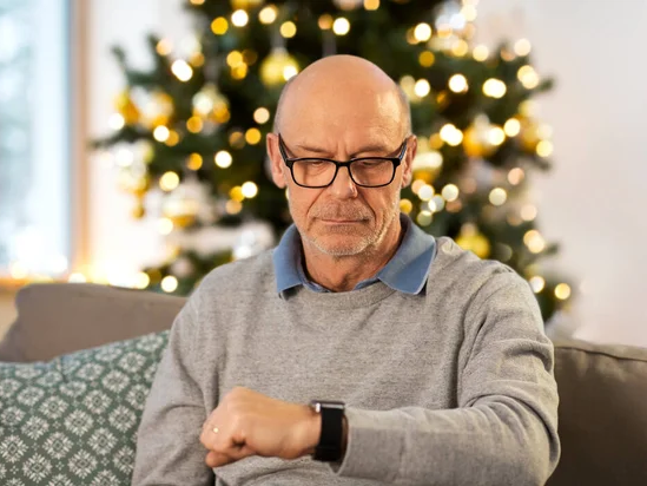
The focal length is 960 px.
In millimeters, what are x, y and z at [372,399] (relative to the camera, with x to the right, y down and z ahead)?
(78, 246, 1507)

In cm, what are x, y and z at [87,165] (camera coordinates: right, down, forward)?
(-113, -37, 459)

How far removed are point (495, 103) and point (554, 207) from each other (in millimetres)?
864

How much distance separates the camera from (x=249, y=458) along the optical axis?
5.23 feet

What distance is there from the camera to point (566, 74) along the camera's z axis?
3.93 m

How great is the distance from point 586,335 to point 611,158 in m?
0.74

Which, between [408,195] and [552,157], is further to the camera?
[552,157]

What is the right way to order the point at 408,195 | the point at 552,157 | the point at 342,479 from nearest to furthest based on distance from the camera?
the point at 342,479 < the point at 408,195 < the point at 552,157

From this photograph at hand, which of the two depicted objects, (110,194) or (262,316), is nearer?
(262,316)

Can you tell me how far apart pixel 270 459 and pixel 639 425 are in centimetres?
60

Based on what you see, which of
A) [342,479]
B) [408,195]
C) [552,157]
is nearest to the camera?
[342,479]

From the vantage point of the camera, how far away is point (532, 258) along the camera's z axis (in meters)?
3.38

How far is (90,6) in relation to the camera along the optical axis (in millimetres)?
4521

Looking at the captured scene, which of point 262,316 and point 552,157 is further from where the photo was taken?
point 552,157

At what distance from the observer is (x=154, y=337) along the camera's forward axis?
72.9 inches

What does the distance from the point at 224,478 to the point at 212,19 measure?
81.2 inches

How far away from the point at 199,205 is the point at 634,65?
1768 millimetres

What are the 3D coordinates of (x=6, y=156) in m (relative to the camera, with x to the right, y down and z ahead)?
(-1.46, -0.40, 4.40)

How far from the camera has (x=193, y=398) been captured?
64.7 inches

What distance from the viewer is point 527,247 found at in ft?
11.2

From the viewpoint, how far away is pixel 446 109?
3.35m

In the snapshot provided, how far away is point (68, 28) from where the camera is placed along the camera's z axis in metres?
4.50

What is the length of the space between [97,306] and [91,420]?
1.25 feet
